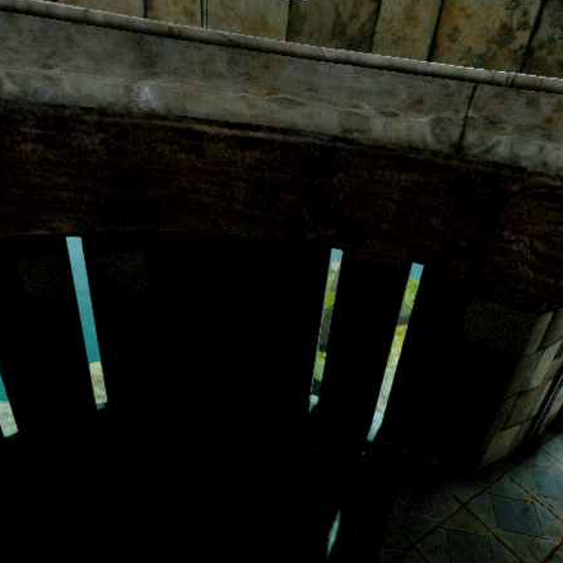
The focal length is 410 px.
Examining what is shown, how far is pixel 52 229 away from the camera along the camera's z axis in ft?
4.76

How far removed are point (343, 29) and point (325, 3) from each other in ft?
0.83

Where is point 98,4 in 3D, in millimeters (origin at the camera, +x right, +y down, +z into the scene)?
(-1421, -2192, 3519)

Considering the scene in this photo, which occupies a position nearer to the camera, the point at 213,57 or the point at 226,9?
the point at 213,57

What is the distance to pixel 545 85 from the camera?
1.20 m

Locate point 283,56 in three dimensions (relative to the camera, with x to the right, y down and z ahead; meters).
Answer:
(0.02, -0.74, 1.40)

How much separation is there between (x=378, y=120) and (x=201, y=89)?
1.92 ft

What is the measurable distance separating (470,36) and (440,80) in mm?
2726

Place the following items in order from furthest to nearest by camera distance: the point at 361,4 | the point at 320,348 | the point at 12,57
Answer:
the point at 320,348 > the point at 361,4 > the point at 12,57

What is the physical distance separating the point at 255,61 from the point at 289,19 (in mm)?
2792

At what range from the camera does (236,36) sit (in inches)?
53.7

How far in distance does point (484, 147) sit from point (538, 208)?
0.89 ft

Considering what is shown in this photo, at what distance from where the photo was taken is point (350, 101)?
1.40 m

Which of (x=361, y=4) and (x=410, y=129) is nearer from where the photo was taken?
(x=410, y=129)

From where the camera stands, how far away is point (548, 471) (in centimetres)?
527

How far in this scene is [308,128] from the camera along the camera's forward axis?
4.57 ft

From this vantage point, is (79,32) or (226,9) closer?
(79,32)

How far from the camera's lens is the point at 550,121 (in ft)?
4.00

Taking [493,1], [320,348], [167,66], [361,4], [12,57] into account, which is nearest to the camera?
[12,57]

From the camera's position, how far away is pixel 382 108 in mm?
1377

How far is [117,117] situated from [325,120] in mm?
659

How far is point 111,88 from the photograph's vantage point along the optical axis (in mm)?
1293

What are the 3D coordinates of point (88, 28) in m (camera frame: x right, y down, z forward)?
(-0.56, -0.74, 1.30)
